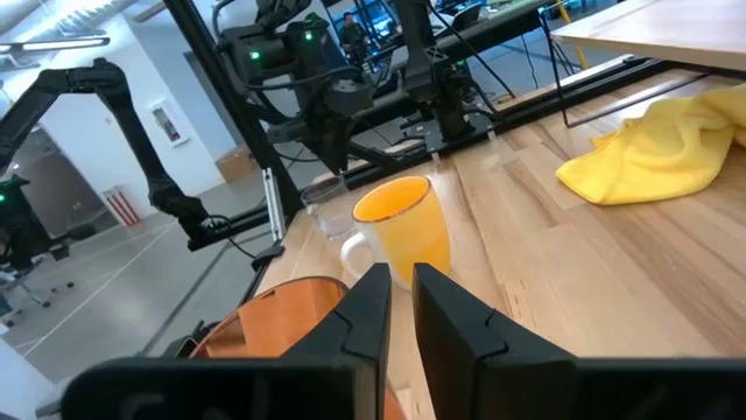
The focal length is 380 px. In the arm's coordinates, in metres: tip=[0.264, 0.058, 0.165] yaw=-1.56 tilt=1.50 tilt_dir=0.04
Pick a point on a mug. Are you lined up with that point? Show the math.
Mug: at (406, 228)
Going straight down, the gripper lands: below the image
Gap right in the image ≈ -0.020 m
Gap up in the image ≈ 0.224 m
Image right, in the arm's axes = (cos(yaw), sin(yaw)) = (cos(-1.56), sin(-1.56)) = (0.011, -1.000)
Image up, in the arm's axes = (-sin(yaw), cos(yaw)) = (1.000, 0.011)
Move = gap right * image right + gap up * image up = -0.020 * (0.011, -1.000) + 0.224 * (1.000, 0.011) = (0.224, 0.022) m
Target = tip + move = (0.264, 0.058) + (0.224, 0.022) = (0.488, 0.080) m
Length of the move = sqrt(0.224^2 + 0.022^2) = 0.225 m
Lined up (within 0.02 m)? 0.225 >= 0.02, so no
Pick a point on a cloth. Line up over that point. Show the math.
Cloth: at (655, 158)
Going straight down, the gripper lands: below the image
Gap right in the image ≈ 0.248 m
Gap up in the image ≈ 0.299 m
Image right, in the arm's axes = (cos(yaw), sin(yaw)) = (cos(-1.56), sin(-1.56)) = (0.011, -1.000)
Image up, in the arm's axes = (-sin(yaw), cos(yaw)) = (1.000, 0.011)
Move = gap right * image right + gap up * image up = 0.248 * (0.011, -1.000) + 0.299 * (1.000, 0.011) = (0.302, -0.245) m
Target = tip + move = (0.264, 0.058) + (0.302, -0.245) = (0.566, -0.187) m
Length of the move = sqrt(0.302^2 + (-0.245)^2) = 0.389 m
Lined up already (within 0.02 m)? 0.389 >= 0.02, so no
